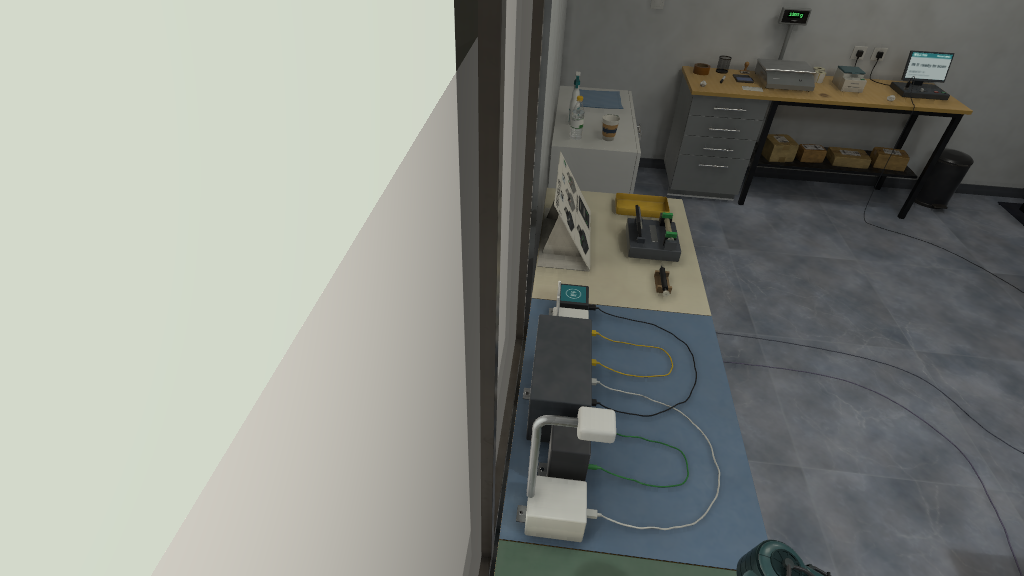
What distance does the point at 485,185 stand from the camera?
827mm

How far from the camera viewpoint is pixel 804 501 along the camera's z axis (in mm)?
2156

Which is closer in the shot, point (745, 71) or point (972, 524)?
point (972, 524)

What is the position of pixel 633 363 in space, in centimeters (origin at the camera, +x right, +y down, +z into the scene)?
(36.6, 22.8, 163.9)

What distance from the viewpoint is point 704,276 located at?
3274mm

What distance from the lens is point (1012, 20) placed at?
3.460 meters

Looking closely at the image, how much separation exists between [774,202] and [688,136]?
89.7cm

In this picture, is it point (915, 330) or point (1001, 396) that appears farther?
point (915, 330)

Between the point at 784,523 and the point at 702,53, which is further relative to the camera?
the point at 702,53

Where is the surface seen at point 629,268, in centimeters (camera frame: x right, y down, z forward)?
(43.4, -7.2, 200.8)

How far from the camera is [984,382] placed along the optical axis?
2.681 m

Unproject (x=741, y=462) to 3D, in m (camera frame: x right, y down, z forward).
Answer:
(0.585, 0.445, 1.385)

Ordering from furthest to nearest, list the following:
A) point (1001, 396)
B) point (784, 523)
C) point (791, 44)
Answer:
point (791, 44) → point (1001, 396) → point (784, 523)

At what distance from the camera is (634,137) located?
9.414ft

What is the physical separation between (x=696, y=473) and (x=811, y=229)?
298.0cm

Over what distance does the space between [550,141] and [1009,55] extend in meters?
3.229

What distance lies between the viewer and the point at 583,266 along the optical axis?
200.4 cm

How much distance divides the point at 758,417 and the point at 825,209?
2.198 metres

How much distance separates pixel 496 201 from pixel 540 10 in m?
0.923

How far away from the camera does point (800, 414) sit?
98.04 inches

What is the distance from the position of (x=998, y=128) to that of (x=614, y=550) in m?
4.541

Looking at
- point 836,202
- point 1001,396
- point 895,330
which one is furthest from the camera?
point 836,202

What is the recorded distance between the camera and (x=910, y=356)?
280.4cm
